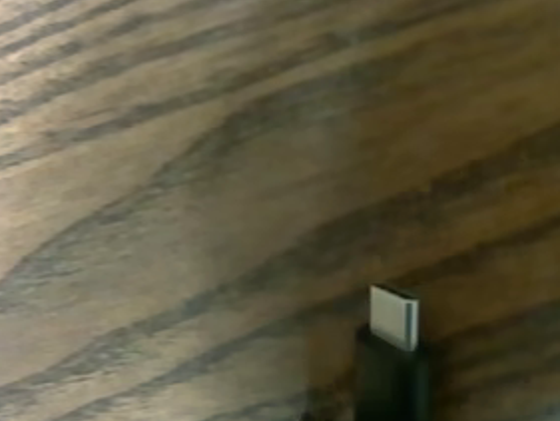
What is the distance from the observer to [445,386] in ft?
0.291

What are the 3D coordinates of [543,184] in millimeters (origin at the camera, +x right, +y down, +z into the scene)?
(33, -3, 76)

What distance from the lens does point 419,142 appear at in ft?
0.266

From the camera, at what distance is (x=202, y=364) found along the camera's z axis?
10.4 centimetres

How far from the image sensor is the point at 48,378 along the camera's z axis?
0.117m

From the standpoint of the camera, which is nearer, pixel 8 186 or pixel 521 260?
pixel 521 260

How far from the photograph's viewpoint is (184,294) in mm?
102

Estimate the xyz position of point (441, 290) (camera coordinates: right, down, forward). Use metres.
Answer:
(0.022, 0.011, 0.085)

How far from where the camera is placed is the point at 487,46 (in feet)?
0.246

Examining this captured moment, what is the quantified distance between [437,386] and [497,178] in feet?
0.103

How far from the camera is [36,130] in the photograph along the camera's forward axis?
10.4cm

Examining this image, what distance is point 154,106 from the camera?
9.5cm

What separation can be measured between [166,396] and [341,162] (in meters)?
0.050

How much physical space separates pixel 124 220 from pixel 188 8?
0.108 ft

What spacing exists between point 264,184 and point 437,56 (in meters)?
0.029

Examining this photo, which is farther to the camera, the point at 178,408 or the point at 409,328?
the point at 178,408

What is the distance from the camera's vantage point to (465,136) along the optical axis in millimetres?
79

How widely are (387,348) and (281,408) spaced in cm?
2.2

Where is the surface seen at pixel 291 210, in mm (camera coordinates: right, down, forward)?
(2, 0, 91)

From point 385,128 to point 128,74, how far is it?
0.037 meters
